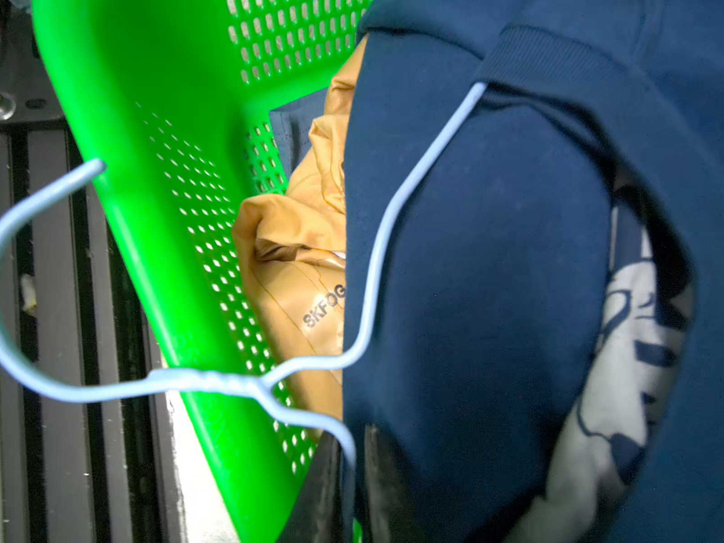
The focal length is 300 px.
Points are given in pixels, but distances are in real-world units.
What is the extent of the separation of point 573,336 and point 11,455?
0.871 feet

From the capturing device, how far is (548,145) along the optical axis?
0.334 ft

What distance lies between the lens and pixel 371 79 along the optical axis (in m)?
0.137

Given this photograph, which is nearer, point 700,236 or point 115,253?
point 700,236

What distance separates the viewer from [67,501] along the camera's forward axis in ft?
0.507

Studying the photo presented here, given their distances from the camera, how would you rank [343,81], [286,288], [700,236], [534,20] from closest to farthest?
[700,236] < [534,20] < [286,288] < [343,81]

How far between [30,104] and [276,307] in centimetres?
19.6

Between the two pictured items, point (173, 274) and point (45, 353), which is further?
point (45, 353)

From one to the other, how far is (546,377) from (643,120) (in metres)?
0.075

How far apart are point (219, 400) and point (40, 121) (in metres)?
0.211

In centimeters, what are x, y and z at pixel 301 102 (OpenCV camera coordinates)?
(-4.2, -10.7, 20.5)

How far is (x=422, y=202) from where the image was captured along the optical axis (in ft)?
0.360

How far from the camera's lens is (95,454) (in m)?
0.160

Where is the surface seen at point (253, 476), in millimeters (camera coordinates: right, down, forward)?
(-32, 55, 87)

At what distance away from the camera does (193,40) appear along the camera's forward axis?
0.468ft

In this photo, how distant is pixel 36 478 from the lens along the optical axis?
154 millimetres

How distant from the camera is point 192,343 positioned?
8.9 cm

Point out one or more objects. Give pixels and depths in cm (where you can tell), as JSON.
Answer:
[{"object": "mustard-tan t-shirt", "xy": [293, 282], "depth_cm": 14.4}, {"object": "light blue wire hanger", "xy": [205, 380]}]
